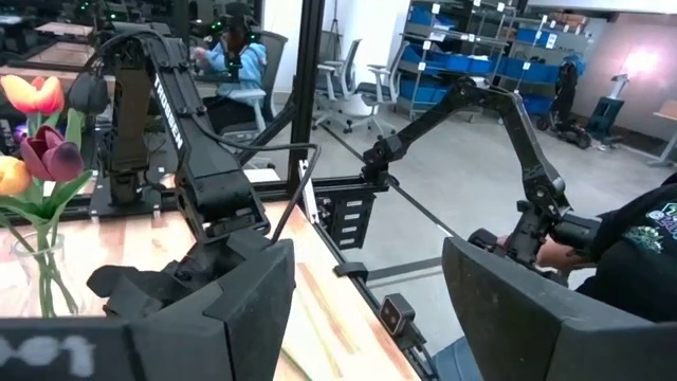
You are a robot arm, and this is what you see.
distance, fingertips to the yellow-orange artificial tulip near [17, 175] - 0.296 meters.
